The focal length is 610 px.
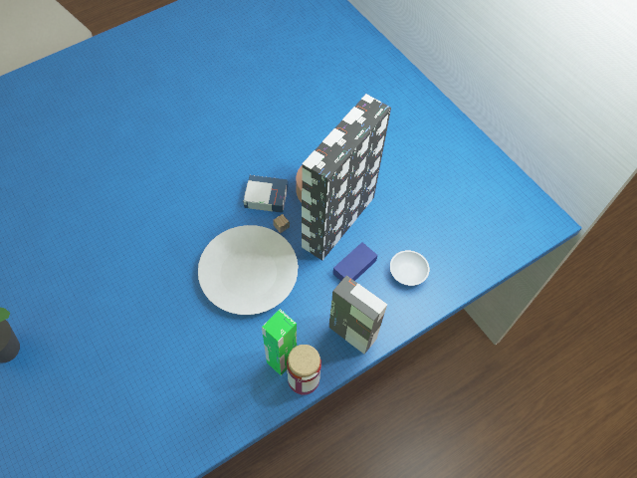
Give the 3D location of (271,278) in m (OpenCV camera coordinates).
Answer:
(-0.099, 0.082, 1.279)

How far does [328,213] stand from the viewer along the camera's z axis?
115.9cm

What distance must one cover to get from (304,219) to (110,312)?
44.0 cm

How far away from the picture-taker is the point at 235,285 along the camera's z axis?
1.268 meters

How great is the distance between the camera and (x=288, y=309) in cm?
125.0

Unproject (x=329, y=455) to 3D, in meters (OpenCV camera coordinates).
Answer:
(0.033, 0.632, 1.793)

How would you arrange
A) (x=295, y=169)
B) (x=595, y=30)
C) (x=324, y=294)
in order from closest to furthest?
(x=595, y=30) → (x=324, y=294) → (x=295, y=169)

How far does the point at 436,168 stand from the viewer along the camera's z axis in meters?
1.435

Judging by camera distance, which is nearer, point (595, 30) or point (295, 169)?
point (595, 30)

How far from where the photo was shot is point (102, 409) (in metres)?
1.136

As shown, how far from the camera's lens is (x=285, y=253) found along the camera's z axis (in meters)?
1.296

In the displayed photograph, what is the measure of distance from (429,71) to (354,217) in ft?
1.559

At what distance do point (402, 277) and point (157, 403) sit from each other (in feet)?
1.810

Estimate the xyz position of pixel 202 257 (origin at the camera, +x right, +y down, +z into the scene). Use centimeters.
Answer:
(-24.4, 3.9, 127.8)

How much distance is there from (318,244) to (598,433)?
115.8cm

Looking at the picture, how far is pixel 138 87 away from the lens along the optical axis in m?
1.541

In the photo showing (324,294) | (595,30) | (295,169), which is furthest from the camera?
(295,169)

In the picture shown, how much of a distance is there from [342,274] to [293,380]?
260 millimetres

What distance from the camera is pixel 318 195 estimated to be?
110.8cm

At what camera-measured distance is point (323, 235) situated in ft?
3.981

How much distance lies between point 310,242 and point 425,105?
50.7cm
